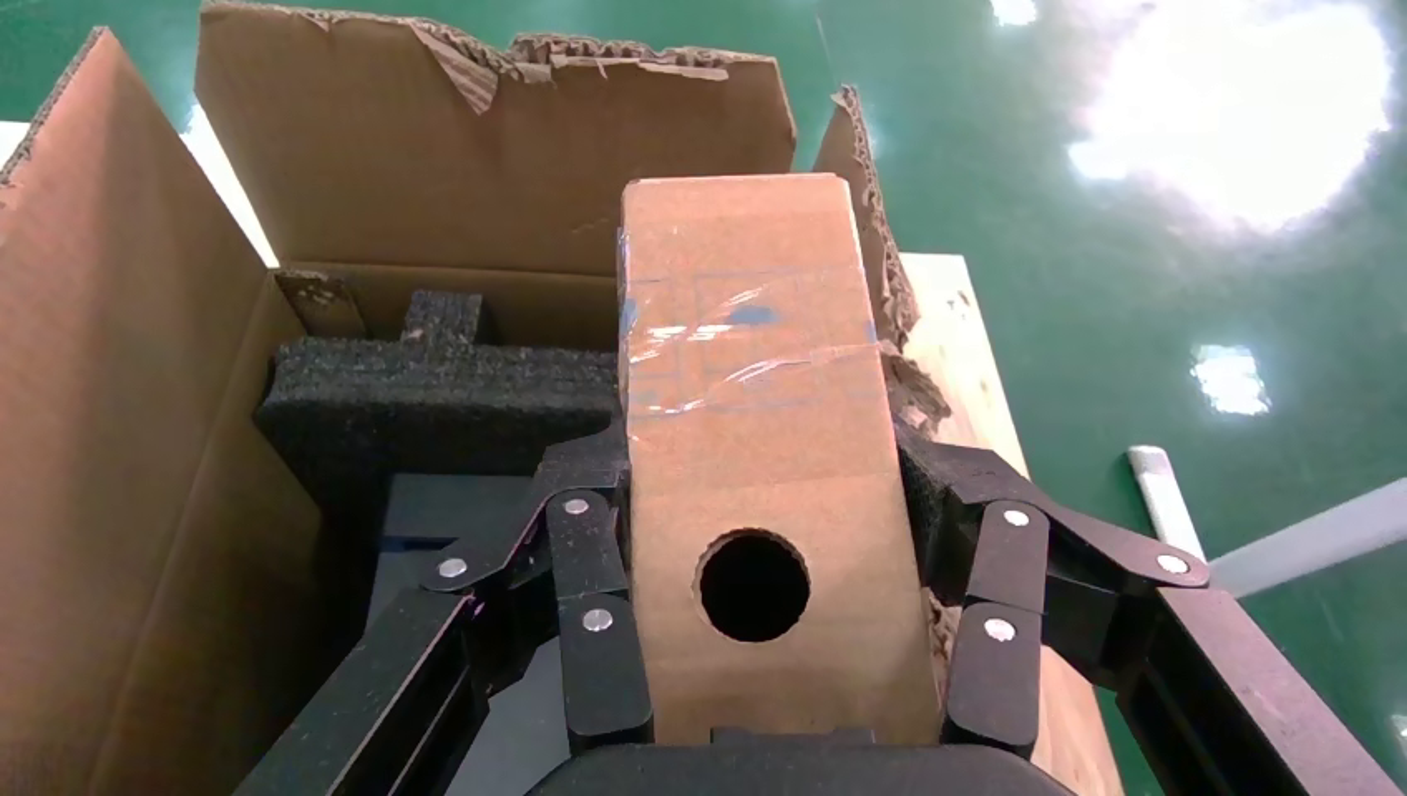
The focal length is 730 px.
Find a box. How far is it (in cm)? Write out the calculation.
Position in the image: (710, 332)
Endpoints: (633, 477), (895, 450)
Size in the image = sqrt((895 - 633)^2 + (477 - 450)^2) = 263 px
Physical size: about 4.8 cm
Depth = focal length * physical size / size in the image = 730 * 4.8 / 263 = 13.3 cm
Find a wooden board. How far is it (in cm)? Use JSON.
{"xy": [964, 349], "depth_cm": 133.2}
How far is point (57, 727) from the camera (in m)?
0.25
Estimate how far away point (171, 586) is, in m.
0.31
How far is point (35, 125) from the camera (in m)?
0.24
